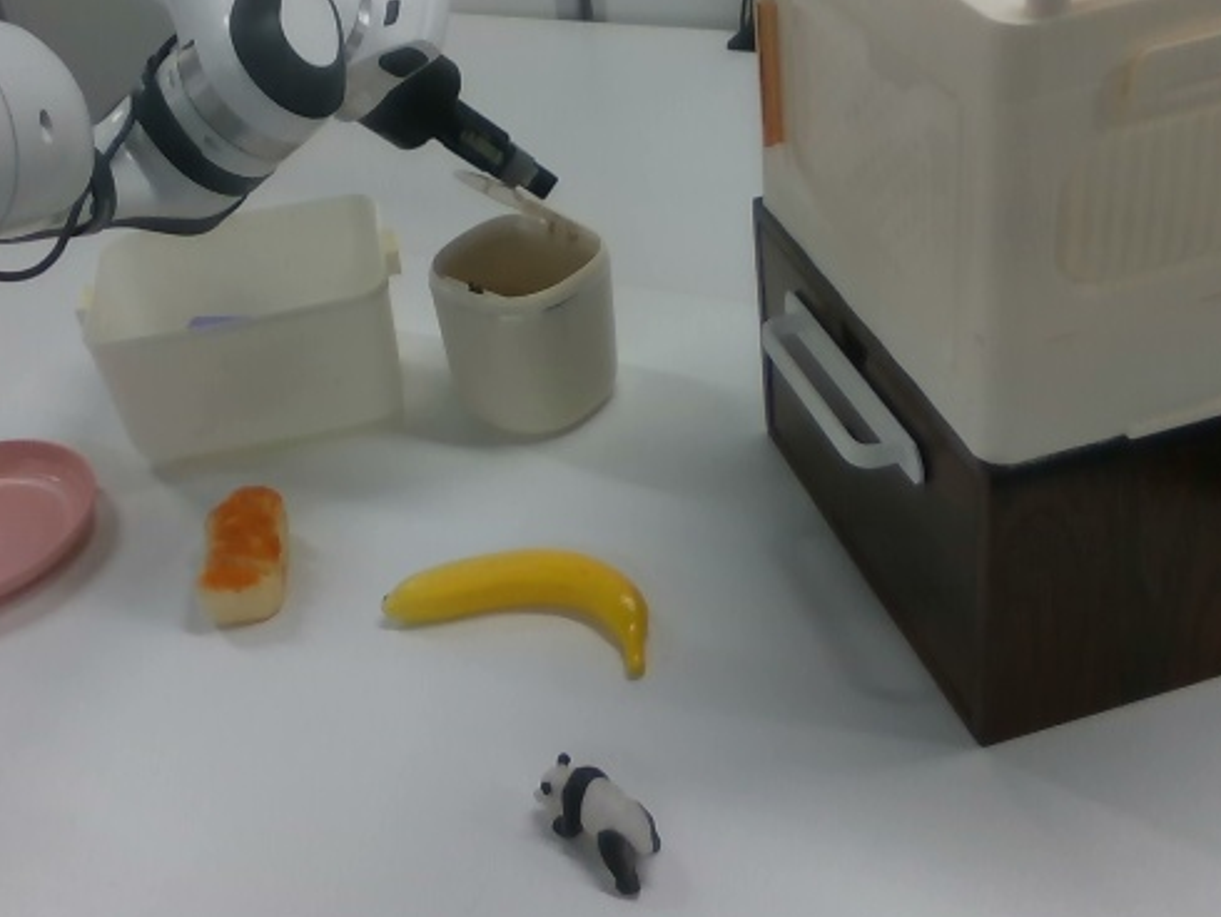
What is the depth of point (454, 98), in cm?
107.5
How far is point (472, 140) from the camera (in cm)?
108.8
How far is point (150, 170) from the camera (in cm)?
95.0
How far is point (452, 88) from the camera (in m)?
1.07
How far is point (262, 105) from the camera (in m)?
0.91
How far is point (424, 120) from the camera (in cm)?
106.9
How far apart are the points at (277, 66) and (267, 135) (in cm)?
4.6
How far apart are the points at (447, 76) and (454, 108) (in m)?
0.02
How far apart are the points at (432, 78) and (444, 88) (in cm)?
1.2
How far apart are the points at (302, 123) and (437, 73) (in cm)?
16.4
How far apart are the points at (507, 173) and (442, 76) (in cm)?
8.5
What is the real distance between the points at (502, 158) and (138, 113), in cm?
26.1
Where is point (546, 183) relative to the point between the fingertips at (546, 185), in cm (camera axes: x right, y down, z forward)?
0.0, 0.0, -1.7
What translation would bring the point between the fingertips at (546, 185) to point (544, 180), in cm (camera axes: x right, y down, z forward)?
-0.2, -0.2, -2.0
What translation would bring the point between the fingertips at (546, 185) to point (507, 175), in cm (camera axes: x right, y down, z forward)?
-3.0, 0.2, -7.9
